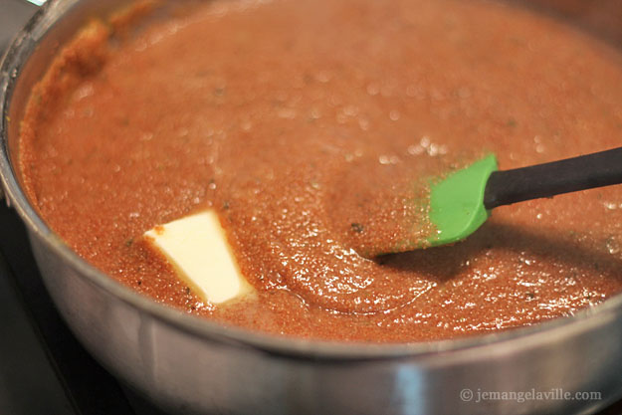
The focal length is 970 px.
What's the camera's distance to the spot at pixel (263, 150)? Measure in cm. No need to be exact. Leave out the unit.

46

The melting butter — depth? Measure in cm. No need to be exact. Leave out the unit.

40

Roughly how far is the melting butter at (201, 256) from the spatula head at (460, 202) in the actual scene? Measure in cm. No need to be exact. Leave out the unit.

11

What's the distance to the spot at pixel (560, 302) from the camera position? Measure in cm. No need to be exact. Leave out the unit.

41

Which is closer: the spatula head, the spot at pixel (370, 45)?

spatula head

